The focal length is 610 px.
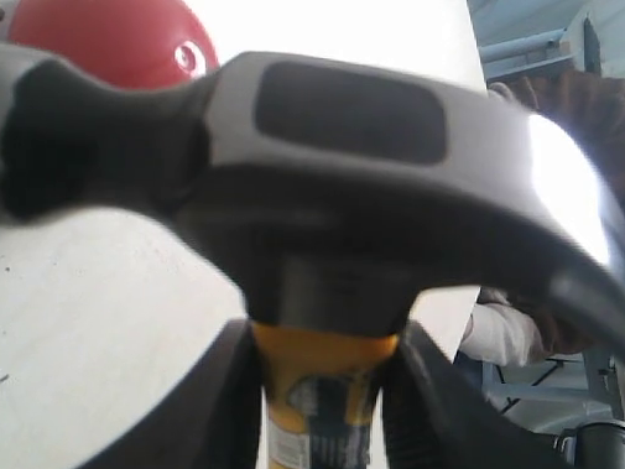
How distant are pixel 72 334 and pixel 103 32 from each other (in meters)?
0.13

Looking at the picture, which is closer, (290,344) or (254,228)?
(254,228)

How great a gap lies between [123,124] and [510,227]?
1.93 inches

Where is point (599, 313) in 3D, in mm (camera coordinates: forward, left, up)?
(78, -36, -10)

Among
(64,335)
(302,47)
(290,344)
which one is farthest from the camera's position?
(302,47)

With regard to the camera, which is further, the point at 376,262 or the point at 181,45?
the point at 181,45

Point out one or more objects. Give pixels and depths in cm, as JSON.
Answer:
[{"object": "red button", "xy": [107, 25], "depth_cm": 21.9}]

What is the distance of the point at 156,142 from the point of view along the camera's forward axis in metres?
0.07

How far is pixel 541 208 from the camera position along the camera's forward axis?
2.87 inches

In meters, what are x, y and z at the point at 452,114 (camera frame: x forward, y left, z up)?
(0.075, -0.017, 0.015)

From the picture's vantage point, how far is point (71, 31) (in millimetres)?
216

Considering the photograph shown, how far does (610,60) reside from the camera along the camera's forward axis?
204.3 centimetres

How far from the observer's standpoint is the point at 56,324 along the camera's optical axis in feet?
0.87

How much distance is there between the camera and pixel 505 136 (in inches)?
2.98

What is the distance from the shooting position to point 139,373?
301 mm

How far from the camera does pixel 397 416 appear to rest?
0.10 m

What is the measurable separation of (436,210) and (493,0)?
2172mm

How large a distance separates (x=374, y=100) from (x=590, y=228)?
32 millimetres
